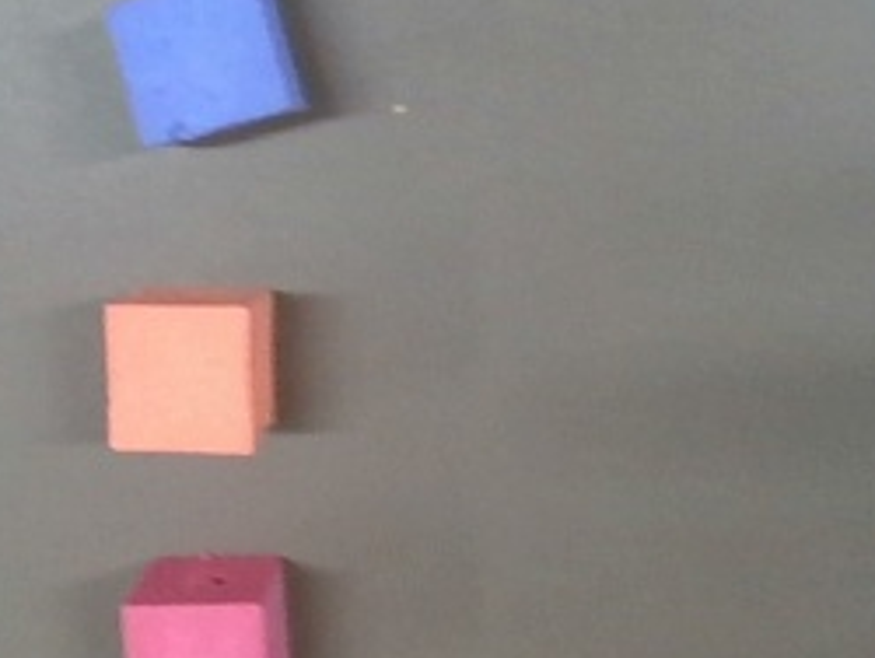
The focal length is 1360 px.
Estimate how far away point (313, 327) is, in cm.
59.8
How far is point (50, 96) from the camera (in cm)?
60.1
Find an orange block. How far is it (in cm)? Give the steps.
Location: (190, 351)
Edge pixels: (190, 292), (190, 453)
Size in the image = 453 - 292 = 161 px
Physical size: about 6.5 cm
Depth = focal length * physical size / size in the image = 1360 * 6.5 / 161 = 54.9 cm
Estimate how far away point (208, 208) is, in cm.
59.8
